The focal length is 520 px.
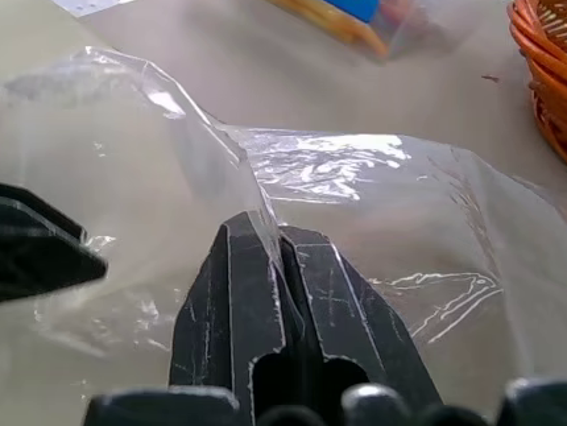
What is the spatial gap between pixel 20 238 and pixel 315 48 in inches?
10.09

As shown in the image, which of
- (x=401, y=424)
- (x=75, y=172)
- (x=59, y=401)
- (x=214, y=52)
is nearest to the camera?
(x=401, y=424)

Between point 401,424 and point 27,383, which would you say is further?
point 27,383

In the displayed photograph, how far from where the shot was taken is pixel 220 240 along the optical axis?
0.294ft

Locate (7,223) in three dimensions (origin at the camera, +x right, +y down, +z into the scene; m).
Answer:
(-0.074, 0.003, 0.132)

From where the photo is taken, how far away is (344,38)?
35.6cm

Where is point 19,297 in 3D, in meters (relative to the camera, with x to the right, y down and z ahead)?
(-0.077, 0.025, 0.144)

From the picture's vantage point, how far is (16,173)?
21.6cm

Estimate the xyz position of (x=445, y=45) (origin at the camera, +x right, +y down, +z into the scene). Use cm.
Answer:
(12.0, -12.5, 39.5)

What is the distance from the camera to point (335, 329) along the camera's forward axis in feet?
0.229

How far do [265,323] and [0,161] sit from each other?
0.197 m

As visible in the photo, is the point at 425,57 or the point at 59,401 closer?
the point at 59,401

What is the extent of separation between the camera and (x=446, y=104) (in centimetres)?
33.9

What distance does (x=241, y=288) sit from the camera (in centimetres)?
7.4

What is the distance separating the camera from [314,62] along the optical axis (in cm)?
33.0

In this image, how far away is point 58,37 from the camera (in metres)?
0.286

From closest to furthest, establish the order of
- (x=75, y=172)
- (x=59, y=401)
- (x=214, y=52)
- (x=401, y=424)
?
(x=401, y=424) < (x=59, y=401) < (x=75, y=172) < (x=214, y=52)

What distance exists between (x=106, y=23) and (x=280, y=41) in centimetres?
11.1

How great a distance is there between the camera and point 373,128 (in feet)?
0.970

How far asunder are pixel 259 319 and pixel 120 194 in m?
0.164

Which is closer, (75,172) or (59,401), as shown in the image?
(59,401)
